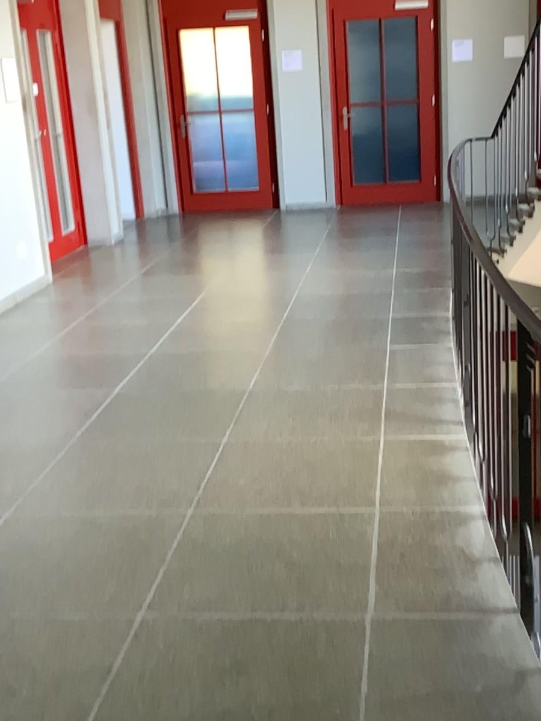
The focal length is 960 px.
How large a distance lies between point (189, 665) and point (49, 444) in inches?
71.7

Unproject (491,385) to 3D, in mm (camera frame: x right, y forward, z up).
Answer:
(762, 3265, -87)

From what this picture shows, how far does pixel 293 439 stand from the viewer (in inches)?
164

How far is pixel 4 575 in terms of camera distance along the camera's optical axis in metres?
3.19

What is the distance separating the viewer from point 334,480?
3764 mm

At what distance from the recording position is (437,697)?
2.46 meters

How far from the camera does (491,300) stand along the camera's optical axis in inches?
132

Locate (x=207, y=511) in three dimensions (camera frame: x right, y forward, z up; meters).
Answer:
(-0.23, 3.56, -0.55)

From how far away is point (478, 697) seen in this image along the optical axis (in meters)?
2.45

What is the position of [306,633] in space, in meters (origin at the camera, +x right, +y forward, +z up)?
(0.11, 2.77, -0.77)

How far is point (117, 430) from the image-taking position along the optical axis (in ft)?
14.3

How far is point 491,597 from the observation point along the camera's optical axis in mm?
2901

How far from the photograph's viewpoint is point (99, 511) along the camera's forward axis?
3.60m
